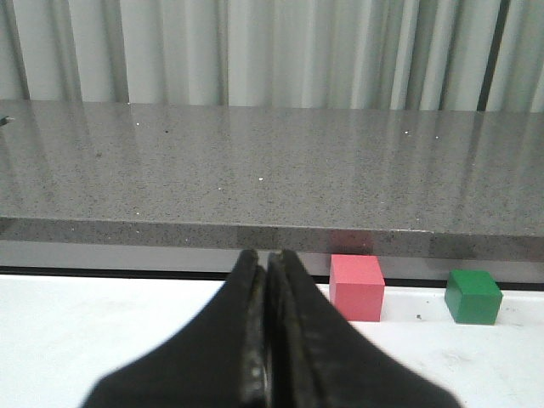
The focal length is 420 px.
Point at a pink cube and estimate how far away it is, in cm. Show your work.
Location: (355, 285)
Edge pixels: (355, 319), (358, 255)
Span in the image = √((358 - 355)² + (319 - 255)²) = 64 px
Real span ≈ 8.2 cm
Depth = focal length · real span / span in the image = 420 · 8.2 / 64 = 53.8 cm
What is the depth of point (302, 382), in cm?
6.9
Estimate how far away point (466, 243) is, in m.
0.561
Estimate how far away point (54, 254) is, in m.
0.604
